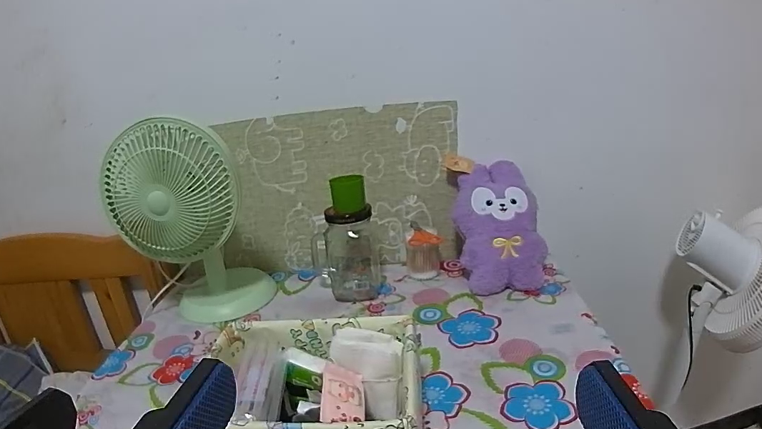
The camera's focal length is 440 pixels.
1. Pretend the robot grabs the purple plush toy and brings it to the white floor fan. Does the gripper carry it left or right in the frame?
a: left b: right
b
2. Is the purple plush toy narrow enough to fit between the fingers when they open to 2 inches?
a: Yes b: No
b
